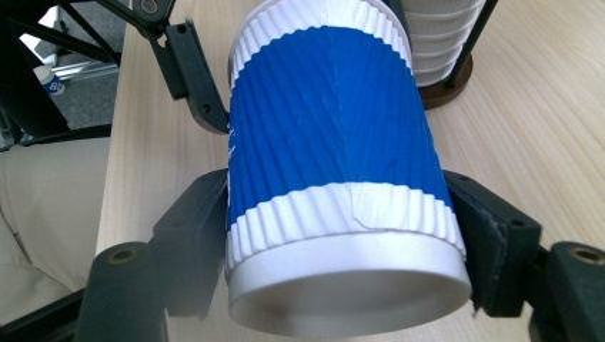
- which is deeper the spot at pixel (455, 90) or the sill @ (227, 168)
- Not in the image.
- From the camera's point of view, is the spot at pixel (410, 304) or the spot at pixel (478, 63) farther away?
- The spot at pixel (478, 63).
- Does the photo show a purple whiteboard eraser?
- No.
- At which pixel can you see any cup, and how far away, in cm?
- (328, 120), 7 centimetres
